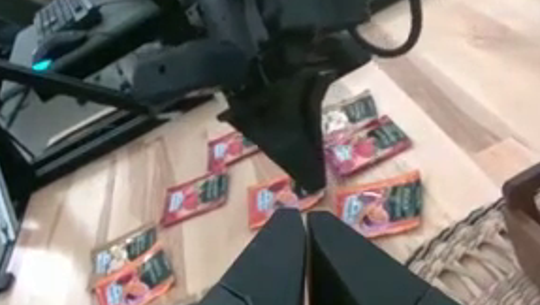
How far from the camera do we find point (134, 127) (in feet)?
2.807

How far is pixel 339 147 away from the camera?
0.598 metres

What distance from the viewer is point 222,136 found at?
73.8 cm

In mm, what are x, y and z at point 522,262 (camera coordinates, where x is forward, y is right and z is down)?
(388, 156, 68)

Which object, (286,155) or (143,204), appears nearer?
(286,155)

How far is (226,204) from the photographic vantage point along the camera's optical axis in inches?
24.13

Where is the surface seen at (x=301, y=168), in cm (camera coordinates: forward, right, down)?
(40.4, 2.0, 1.0)

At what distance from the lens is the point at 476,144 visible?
1.696 feet

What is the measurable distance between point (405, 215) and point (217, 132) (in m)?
0.323

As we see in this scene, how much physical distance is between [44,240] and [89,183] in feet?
0.335

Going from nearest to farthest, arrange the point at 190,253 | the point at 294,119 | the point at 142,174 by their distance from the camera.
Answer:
the point at 294,119, the point at 190,253, the point at 142,174

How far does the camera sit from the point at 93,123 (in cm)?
92.4

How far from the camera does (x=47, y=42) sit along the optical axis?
1.199 metres

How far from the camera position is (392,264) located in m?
0.084

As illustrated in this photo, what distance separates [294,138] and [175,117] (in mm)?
470

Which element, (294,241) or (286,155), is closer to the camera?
(294,241)

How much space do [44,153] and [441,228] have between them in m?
0.646

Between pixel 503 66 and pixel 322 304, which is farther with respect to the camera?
pixel 503 66

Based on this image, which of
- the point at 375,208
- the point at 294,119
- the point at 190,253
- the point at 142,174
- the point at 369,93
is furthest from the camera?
the point at 142,174

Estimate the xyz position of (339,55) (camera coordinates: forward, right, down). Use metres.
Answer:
(0.431, 0.048, -0.069)

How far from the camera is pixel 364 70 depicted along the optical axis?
2.331ft

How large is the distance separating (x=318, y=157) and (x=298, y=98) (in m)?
0.041

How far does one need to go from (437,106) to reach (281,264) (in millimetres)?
530
